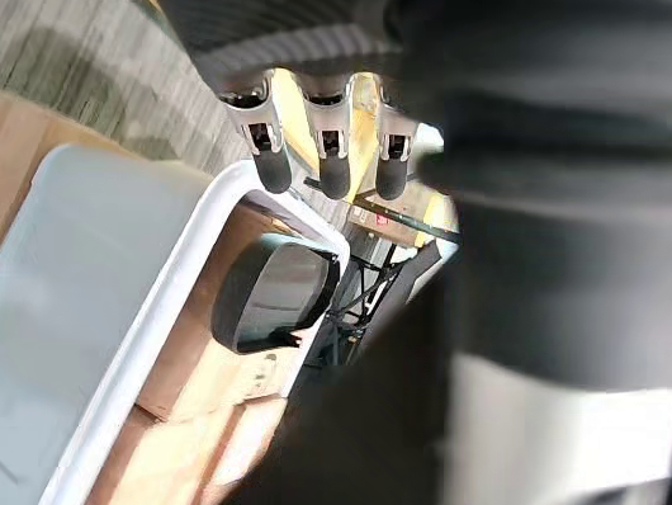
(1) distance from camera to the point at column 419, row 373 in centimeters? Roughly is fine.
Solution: 7
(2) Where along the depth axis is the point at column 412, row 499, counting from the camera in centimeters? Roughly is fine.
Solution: 6
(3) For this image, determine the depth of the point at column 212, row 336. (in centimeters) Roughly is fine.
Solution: 38
